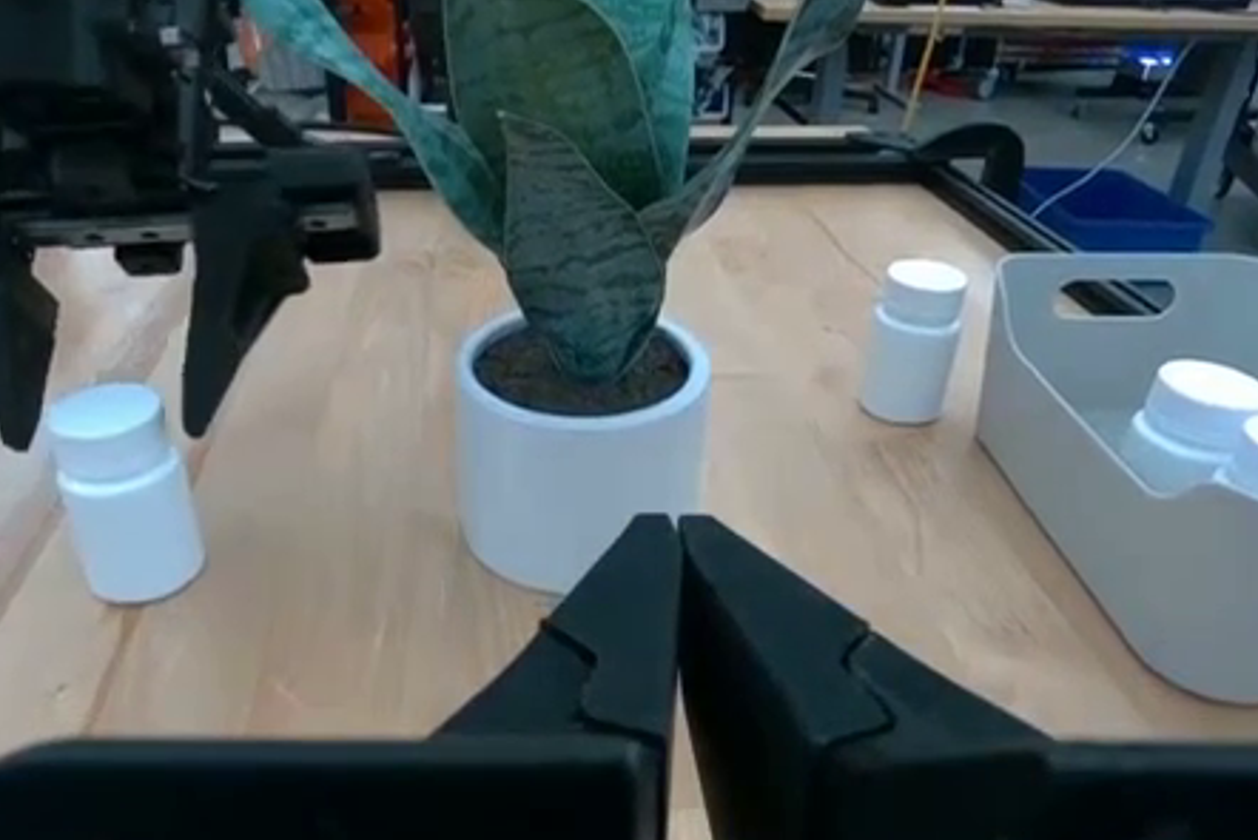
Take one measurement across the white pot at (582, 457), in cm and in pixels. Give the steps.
Physical size ≈ 9.2 cm
Opposite edges: (453, 451), (704, 451)
Apparent size = 704 − 453 = 251 px
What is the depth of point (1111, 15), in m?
2.235
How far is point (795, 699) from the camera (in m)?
0.063
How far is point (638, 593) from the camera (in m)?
0.081
